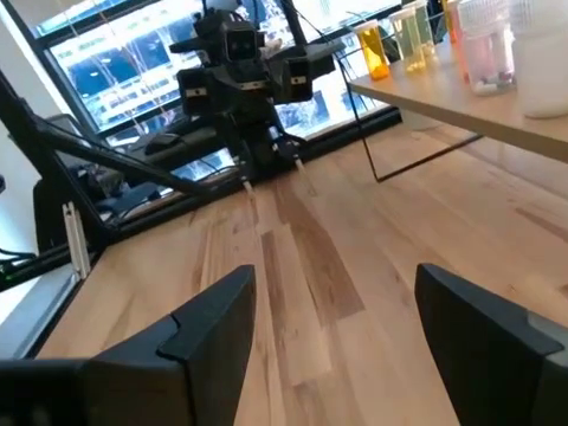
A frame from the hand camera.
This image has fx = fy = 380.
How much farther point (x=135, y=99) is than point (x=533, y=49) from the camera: 305 cm.
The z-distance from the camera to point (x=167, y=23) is 303 cm.
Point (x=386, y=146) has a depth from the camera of 66 cm.
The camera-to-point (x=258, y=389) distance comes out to 31 cm.
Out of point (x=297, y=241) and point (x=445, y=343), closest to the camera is point (x=445, y=343).
